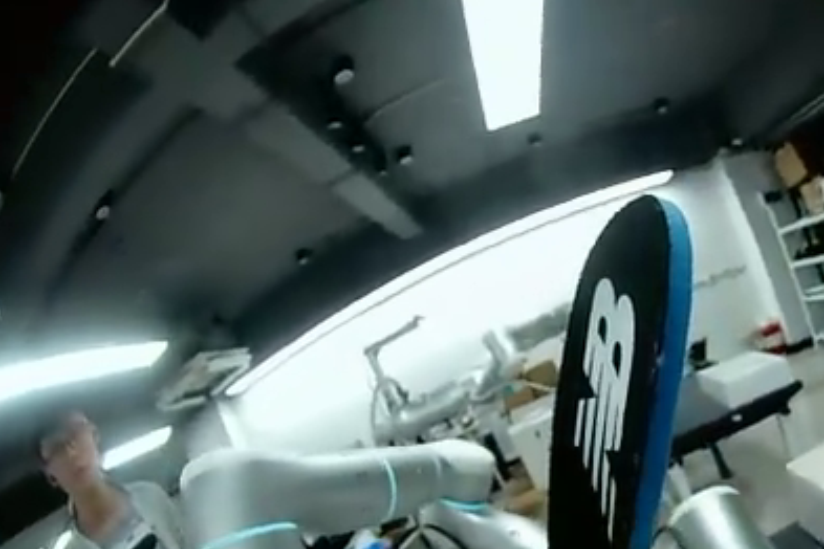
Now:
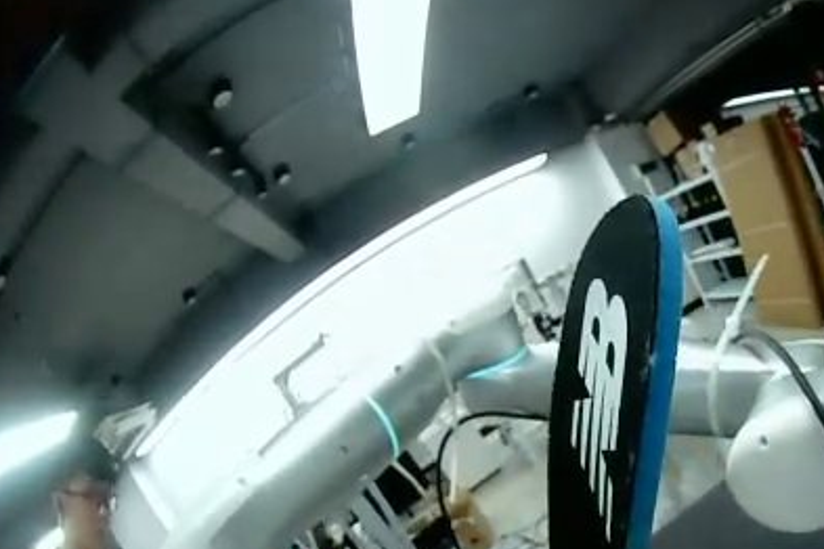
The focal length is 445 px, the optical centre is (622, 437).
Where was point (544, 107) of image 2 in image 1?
[673, 124]
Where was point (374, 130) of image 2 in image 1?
[492, 126]
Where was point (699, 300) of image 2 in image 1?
[809, 340]
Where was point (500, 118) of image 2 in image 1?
[627, 129]
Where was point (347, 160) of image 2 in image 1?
[469, 150]
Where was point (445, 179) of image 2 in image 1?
[569, 182]
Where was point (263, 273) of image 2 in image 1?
[378, 246]
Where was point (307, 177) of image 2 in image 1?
[429, 161]
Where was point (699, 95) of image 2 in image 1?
out of view
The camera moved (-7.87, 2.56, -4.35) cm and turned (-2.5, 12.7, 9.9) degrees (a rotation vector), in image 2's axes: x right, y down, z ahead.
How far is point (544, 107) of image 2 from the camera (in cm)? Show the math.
In image 1: (673, 124)
Lens distortion: too large to triangulate
Estimated depth ~ 404.1 cm
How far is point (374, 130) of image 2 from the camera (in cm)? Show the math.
In image 1: (492, 126)
Lens distortion: too large to triangulate
Estimated depth ~ 162.1 cm
